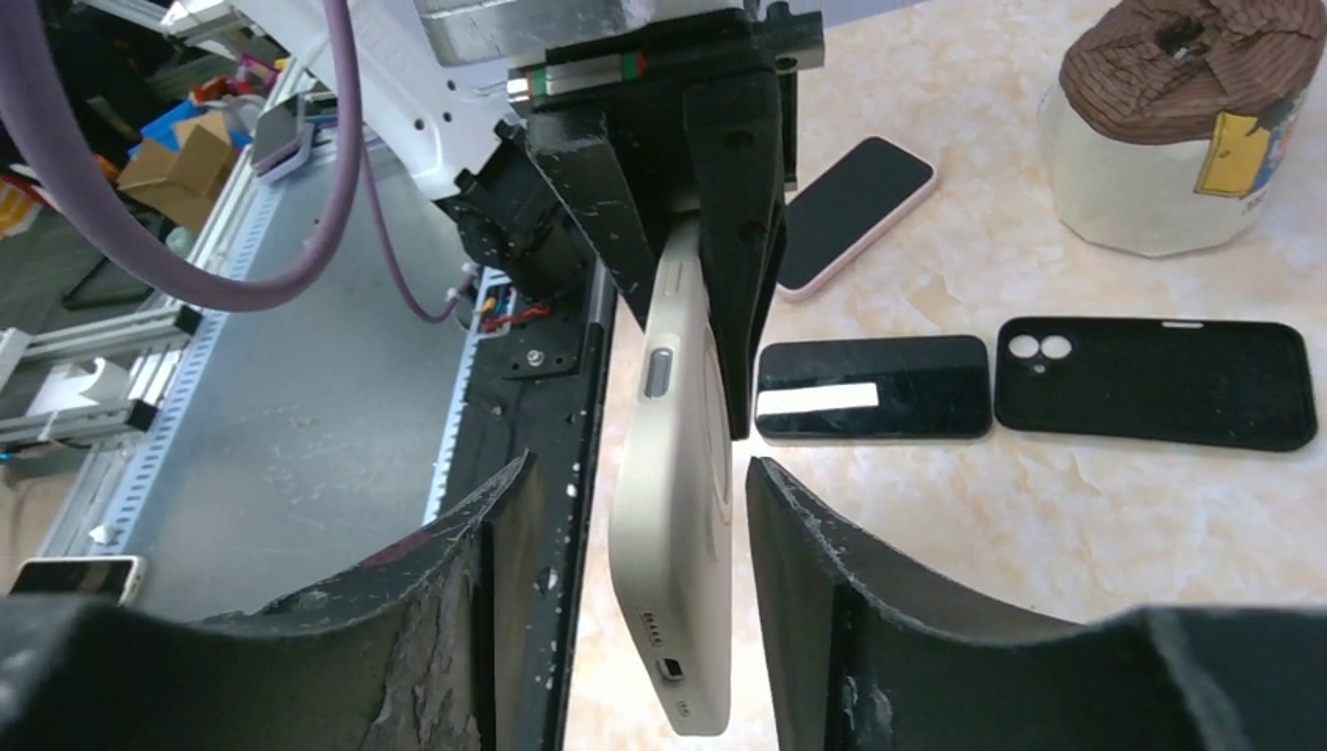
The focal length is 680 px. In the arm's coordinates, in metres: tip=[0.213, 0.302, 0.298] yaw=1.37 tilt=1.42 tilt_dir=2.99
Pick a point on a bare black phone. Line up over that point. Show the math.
Bare black phone: at (872, 387)
Spot straight below the gripper: (645, 473)
Error right in the picture ≈ 0.058 m
Error up in the picture ≈ 0.168 m
Picture right, in the arm's axes = (cos(yaw), sin(yaw)) = (cos(1.37), sin(1.37)) = (0.199, 0.980)
Picture up, in the arm's axes = (-sin(yaw), cos(yaw)) = (-0.980, 0.199)
Move = error right × picture right + error up × picture up = 0.058 × (0.199, 0.980) + 0.168 × (-0.980, 0.199) = (-0.153, 0.090) m
Goal = tip + move = (0.213, 0.302) + (-0.153, 0.090) = (0.060, 0.392) m
Distance to move = √((-0.153)² + 0.090²) = 0.178 m
Already lined up (within 0.02 m)? 0.178 ≥ 0.02, so no
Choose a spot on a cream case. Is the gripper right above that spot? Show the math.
Cream case: at (673, 517)
Spot straight below the gripper: (645, 473)
Error right in the picture ≈ 0.010 m
Error up in the picture ≈ -0.016 m
Picture right, in the arm's axes = (cos(yaw), sin(yaw)) = (cos(1.37), sin(1.37)) = (0.199, 0.980)
Picture up, in the arm's axes = (-sin(yaw), cos(yaw)) = (-0.980, 0.199)
Move = error right × picture right + error up × picture up = 0.010 × (0.199, 0.980) + (-0.016) × (-0.980, 0.199) = (0.018, 0.007) m
Goal = tip + move = (0.213, 0.302) + (0.018, 0.007) = (0.231, 0.309) m
Distance to move = √(0.018² + 0.007²) = 0.019 m
Lined up (within 0.02 m)? 0.019 < 0.02, so yes
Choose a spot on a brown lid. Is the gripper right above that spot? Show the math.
Brown lid: at (1182, 125)
Spot straight below the gripper: (645, 473)
Error right in the picture ≈ 0.229 m
Error up in the picture ≈ 0.230 m
Picture right, in the arm's axes = (cos(yaw), sin(yaw)) = (cos(1.37), sin(1.37)) = (0.199, 0.980)
Picture up, in the arm's axes = (-sin(yaw), cos(yaw)) = (-0.980, 0.199)
Move = error right × picture right + error up × picture up = 0.229 × (0.199, 0.980) + 0.230 × (-0.980, 0.199) = (-0.180, 0.270) m
Goal = tip + move = (0.213, 0.302) + (-0.180, 0.270) = (0.033, 0.572) m
Distance to move = √((-0.180)² + 0.270²) = 0.324 m
Lined up (within 0.02 m)? 0.324 ≥ 0.02, so no
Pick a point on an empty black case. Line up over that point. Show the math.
Empty black case: at (1155, 384)
Spot straight below the gripper: (645, 473)
Error right in the picture ≈ 0.213 m
Error up in the picture ≈ 0.139 m
Picture right, in the arm's axes = (cos(yaw), sin(yaw)) = (cos(1.37), sin(1.37)) = (0.199, 0.980)
Picture up, in the arm's axes = (-sin(yaw), cos(yaw)) = (-0.980, 0.199)
Move = error right × picture right + error up × picture up = 0.213 × (0.199, 0.980) + 0.139 × (-0.980, 0.199) = (-0.094, 0.236) m
Goal = tip + move = (0.213, 0.302) + (-0.094, 0.236) = (0.119, 0.538) m
Distance to move = √((-0.094)² + 0.236²) = 0.254 m
Already lined up (within 0.02 m)? 0.254 ≥ 0.02, so no
